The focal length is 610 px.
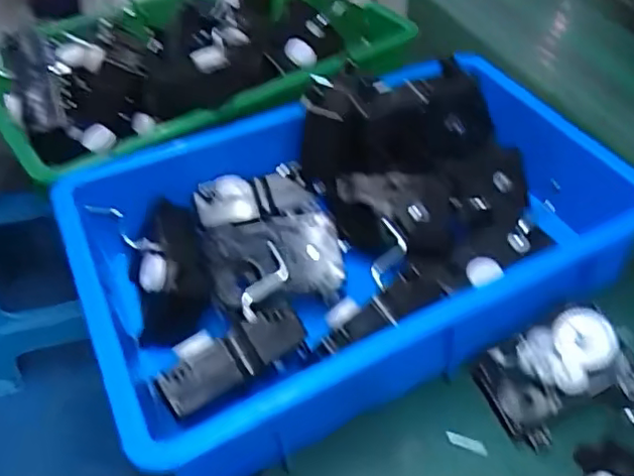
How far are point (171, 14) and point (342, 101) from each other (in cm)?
32.8

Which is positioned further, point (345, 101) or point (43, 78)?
point (43, 78)

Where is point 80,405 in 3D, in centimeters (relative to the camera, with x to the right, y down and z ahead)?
(-49.0, 35.0, 137.5)

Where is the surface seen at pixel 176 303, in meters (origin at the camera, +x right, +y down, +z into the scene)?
(-0.102, 0.048, 0.472)

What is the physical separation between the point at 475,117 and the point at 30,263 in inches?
59.92

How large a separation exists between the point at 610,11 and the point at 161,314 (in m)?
0.796

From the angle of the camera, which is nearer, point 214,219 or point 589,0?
point 214,219

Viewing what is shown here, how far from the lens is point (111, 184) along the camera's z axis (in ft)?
1.754

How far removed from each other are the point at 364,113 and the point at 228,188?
147 mm

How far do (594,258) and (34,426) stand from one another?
1277 mm

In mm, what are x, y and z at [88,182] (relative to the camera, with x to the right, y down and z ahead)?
(-181, -46, 518)

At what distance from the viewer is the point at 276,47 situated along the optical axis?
0.653 metres

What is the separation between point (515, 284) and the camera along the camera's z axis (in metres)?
0.402

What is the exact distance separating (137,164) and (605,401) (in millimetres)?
407

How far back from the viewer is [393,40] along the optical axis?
0.668m

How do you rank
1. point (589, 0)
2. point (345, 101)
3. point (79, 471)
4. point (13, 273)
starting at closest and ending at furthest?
point (345, 101)
point (589, 0)
point (79, 471)
point (13, 273)

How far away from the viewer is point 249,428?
0.355m

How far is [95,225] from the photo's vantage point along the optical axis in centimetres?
53.7

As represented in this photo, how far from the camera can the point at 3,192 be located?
1.005 metres

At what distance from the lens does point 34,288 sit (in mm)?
1715

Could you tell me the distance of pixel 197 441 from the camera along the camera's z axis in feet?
1.149

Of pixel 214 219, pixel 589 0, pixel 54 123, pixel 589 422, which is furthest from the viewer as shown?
pixel 589 0

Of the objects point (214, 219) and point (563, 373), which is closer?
point (563, 373)
